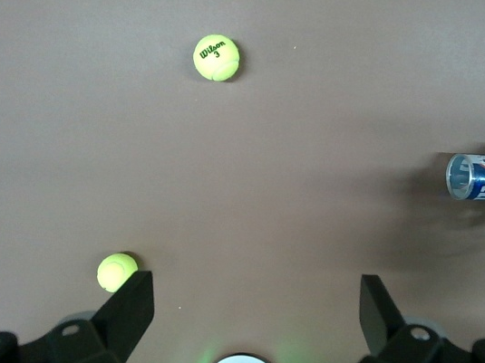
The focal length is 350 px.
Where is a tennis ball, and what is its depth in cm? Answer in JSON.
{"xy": [217, 57], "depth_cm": 51.4}
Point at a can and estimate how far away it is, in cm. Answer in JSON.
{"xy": [474, 176], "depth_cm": 53.8}
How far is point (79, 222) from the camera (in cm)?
64.9
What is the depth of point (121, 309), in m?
0.120
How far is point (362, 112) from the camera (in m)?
0.588
